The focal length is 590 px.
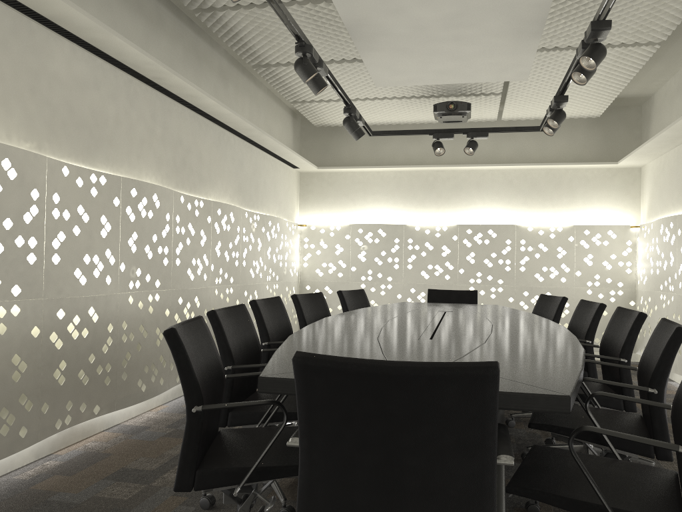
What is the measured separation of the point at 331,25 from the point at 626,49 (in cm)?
210

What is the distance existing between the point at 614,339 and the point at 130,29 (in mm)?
3157

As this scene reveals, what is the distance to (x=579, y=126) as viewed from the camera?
20.7 feet

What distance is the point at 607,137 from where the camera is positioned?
624cm

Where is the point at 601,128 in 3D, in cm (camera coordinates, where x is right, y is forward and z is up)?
(276, 625, 135)

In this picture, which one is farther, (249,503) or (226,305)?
(226,305)

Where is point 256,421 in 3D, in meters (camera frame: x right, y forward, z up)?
(-0.32, 2.23, -0.63)

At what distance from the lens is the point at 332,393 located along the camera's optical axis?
120 centimetres

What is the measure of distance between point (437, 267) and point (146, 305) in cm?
375

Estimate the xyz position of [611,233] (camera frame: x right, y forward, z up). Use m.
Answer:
(2.84, 6.21, 0.23)

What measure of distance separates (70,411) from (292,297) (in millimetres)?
1357

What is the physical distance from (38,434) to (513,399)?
7.47 ft

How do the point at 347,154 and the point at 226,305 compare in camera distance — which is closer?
the point at 226,305

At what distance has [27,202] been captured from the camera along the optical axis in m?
2.59

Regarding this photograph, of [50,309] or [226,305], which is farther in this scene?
[226,305]

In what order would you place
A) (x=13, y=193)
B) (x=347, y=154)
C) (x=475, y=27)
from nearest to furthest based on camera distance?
(x=13, y=193) < (x=475, y=27) < (x=347, y=154)

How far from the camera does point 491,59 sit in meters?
3.43

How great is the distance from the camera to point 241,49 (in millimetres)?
4286

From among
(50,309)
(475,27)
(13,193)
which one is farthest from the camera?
(475,27)

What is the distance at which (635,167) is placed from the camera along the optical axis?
20.2 feet

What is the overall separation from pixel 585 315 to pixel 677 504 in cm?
221

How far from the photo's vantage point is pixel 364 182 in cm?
678

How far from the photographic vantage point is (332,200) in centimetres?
686
